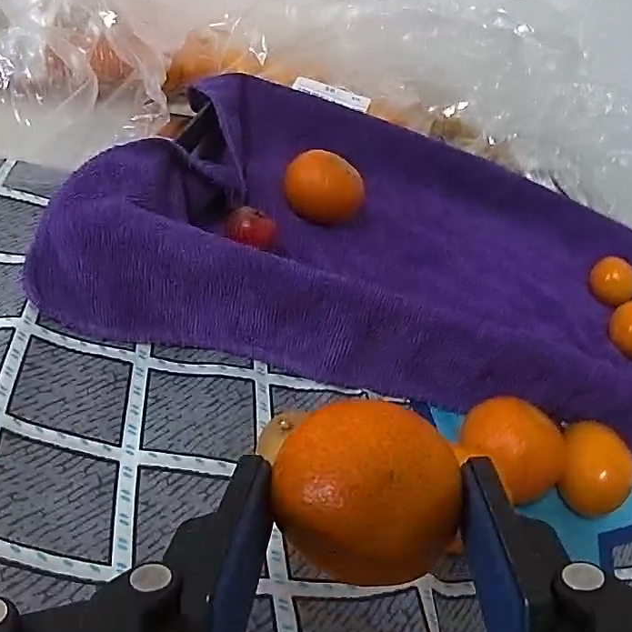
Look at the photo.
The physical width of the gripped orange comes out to 3.8 cm.
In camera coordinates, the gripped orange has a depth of 10.1 cm.
